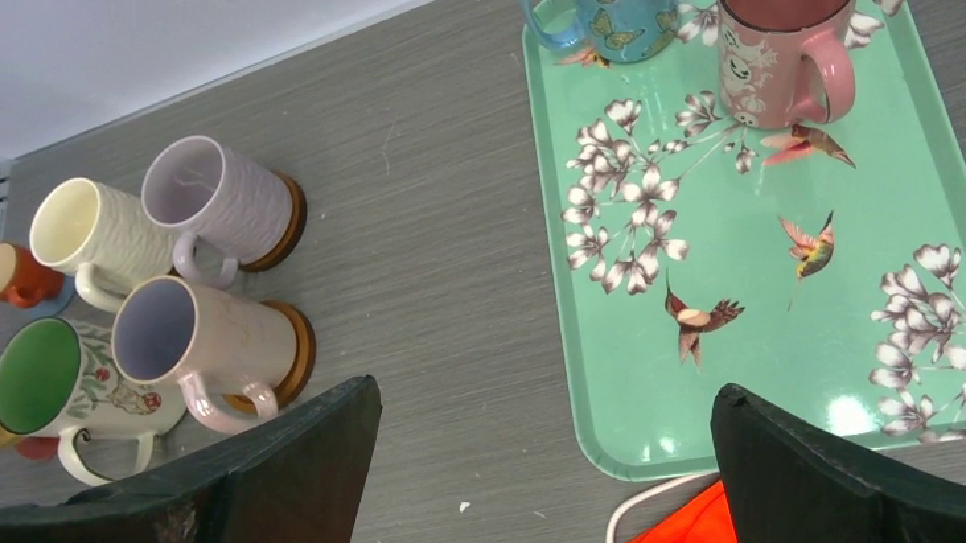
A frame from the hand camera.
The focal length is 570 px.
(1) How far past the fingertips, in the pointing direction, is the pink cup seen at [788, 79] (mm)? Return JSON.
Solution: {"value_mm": 297}
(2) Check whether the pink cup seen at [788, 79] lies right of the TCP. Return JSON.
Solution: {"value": true}
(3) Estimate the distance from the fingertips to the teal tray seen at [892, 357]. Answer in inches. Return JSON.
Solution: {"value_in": 13.6}
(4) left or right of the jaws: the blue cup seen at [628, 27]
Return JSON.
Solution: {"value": "right"}
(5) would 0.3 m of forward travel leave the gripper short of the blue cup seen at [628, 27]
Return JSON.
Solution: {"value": true}
